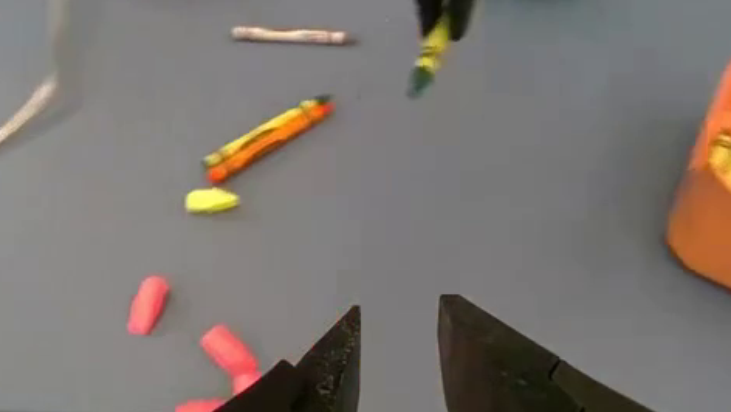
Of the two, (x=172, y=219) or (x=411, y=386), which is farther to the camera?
(x=172, y=219)

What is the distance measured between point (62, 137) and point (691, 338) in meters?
0.362

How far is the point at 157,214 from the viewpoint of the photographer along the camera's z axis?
26.9 cm

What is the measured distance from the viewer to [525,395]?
6.4 centimetres

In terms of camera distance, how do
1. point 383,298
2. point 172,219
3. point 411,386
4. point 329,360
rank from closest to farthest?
point 329,360
point 411,386
point 383,298
point 172,219

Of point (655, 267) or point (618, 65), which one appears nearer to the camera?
point (655, 267)

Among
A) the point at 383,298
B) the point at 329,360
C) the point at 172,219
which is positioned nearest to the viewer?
the point at 329,360

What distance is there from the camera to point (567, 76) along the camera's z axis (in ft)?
1.162

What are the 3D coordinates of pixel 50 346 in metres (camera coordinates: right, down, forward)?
(-0.145, 0.065, 0.220)

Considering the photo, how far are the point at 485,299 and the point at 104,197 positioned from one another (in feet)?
0.700

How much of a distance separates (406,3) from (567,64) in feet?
0.437

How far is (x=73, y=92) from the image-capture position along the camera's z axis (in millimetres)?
331

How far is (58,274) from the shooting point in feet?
0.798

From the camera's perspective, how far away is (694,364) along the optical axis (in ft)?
0.742

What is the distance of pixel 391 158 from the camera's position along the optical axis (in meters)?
0.301

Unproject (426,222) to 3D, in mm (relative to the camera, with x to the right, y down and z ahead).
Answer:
(32, 9, 271)

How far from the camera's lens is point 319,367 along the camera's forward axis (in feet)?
0.229

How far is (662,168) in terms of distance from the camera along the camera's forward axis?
30.2cm

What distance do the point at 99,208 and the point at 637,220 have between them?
294 millimetres

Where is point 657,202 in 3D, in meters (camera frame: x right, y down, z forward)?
(0.162, -0.002, 0.285)

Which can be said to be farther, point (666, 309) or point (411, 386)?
point (666, 309)

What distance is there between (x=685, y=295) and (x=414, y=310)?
13.4cm

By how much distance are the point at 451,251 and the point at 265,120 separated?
0.476 feet
